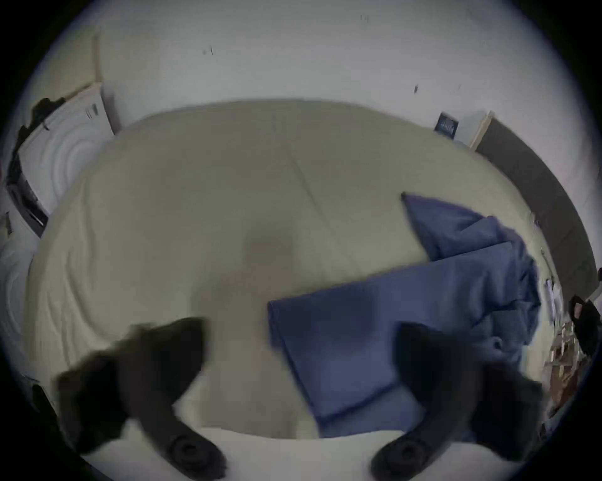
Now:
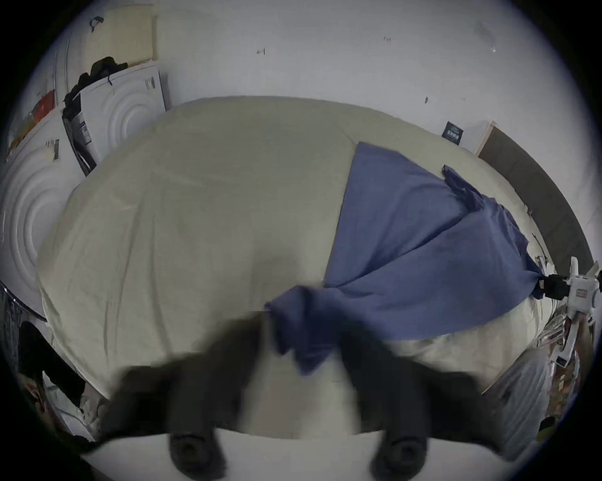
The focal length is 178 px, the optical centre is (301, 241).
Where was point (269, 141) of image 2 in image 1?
[158, 216]
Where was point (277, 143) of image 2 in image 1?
[167, 219]
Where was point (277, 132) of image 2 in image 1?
[178, 186]
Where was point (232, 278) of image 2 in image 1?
out of view
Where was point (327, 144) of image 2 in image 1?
[250, 203]
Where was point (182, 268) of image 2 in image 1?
out of view
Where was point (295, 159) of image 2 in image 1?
[180, 271]
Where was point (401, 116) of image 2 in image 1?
[386, 106]
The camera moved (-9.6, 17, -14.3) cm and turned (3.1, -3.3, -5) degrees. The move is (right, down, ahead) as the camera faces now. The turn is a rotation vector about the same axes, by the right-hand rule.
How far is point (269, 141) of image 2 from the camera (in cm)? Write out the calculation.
Same point in image 1: (158, 216)
Lens distortion: too large to triangulate
Estimated depth ≈ 32.5 cm
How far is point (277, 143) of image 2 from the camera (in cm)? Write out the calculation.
Same point in image 1: (167, 219)
Lens distortion: too large to triangulate
Estimated depth ≈ 32.3 cm
